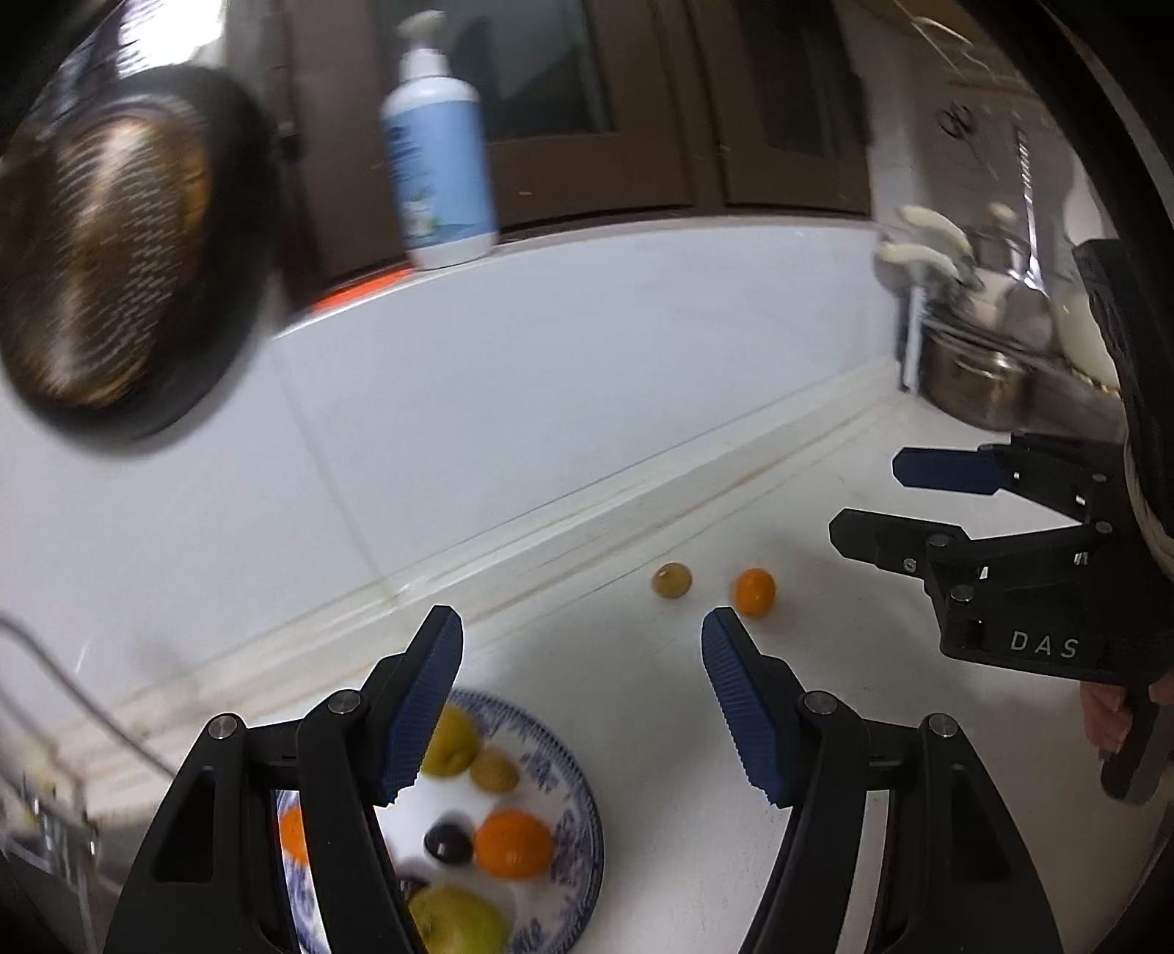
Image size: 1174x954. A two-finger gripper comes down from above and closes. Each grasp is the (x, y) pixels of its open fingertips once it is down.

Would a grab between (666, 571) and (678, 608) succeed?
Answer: Yes

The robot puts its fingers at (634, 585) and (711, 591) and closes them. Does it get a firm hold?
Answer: Yes

